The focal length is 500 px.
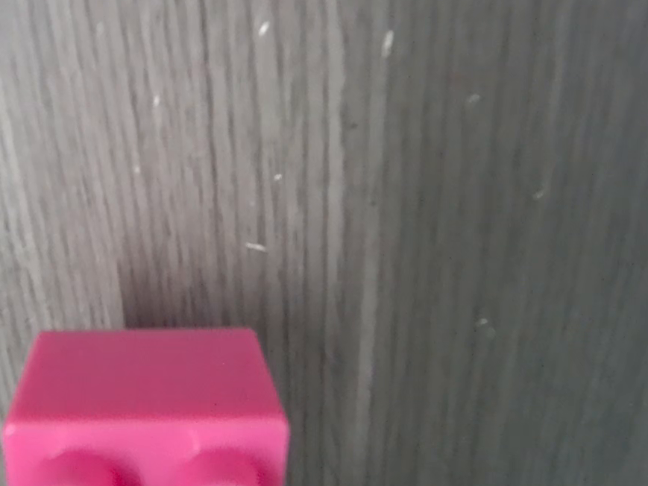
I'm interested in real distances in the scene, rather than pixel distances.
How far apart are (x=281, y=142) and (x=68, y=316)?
0.047 metres

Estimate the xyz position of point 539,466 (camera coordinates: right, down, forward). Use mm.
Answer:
(42, 44, 125)

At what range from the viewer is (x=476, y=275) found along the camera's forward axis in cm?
10.3

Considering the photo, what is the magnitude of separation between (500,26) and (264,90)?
37mm

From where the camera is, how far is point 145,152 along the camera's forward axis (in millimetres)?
77

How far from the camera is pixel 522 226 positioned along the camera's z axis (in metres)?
0.102

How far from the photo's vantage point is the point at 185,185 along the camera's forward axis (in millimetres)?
80

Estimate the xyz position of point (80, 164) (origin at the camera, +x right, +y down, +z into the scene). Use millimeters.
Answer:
(-39, -12, 74)

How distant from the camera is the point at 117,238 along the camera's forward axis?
8.0 cm

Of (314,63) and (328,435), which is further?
(328,435)

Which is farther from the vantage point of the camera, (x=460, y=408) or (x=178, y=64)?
(x=460, y=408)

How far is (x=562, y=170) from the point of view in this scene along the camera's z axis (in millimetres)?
101

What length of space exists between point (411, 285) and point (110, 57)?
65 millimetres

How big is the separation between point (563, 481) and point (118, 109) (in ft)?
0.386

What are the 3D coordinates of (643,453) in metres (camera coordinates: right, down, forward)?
(0.063, 0.041, 0.132)

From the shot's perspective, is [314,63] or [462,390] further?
[462,390]

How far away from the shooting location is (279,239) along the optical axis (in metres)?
0.090

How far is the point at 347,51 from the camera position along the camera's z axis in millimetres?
82

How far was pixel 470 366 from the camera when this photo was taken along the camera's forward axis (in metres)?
0.110

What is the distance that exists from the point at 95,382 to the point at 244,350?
0.79 inches

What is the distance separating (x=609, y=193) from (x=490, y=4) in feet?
0.128
